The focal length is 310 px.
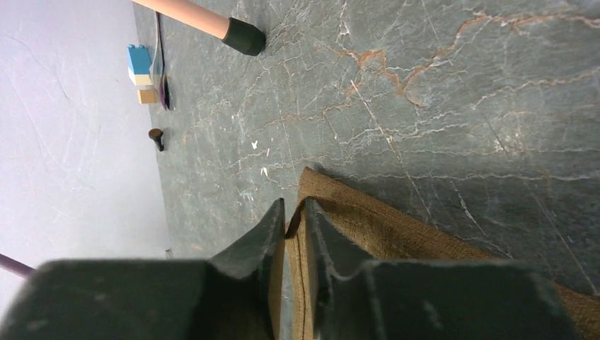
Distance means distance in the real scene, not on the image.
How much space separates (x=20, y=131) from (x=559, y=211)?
0.808 m

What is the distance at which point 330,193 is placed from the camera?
0.171m

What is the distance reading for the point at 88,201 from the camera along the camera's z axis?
68.3cm

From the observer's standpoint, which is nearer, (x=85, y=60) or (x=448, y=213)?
(x=448, y=213)

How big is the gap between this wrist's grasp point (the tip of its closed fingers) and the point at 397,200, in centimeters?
4.8

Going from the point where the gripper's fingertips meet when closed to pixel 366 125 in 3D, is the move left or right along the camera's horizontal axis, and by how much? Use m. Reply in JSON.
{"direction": "right", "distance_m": 0.035}

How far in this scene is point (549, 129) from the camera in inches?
3.52

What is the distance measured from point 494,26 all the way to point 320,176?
4.27 inches

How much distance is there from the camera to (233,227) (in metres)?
0.334

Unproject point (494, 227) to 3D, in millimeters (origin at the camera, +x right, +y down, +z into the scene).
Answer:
(69, 20, 107)

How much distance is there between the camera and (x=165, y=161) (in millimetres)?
600

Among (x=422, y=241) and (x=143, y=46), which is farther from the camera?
(x=143, y=46)

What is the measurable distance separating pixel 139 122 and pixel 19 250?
358mm

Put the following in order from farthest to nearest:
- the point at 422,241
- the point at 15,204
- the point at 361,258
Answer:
the point at 15,204, the point at 422,241, the point at 361,258

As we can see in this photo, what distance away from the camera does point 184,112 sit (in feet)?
1.380

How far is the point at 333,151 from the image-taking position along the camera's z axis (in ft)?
0.564

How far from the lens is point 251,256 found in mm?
81

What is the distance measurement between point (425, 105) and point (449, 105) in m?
0.010

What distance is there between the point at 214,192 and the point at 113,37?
51.1 cm

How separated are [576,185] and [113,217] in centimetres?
82.3

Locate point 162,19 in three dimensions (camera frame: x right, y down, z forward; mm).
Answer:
(-196, -218, 436)

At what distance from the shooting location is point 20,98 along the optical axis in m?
0.586

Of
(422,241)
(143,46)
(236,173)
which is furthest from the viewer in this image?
(143,46)

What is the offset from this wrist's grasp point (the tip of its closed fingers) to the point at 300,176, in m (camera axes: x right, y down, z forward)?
(0.003, -0.013, 0.055)

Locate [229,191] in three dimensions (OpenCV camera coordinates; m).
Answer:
(-0.073, 0.022, 0.323)

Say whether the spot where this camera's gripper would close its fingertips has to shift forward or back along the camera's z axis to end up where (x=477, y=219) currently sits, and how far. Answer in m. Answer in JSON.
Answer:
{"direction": "back", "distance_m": 0.038}

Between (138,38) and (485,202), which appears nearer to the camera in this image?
(485,202)
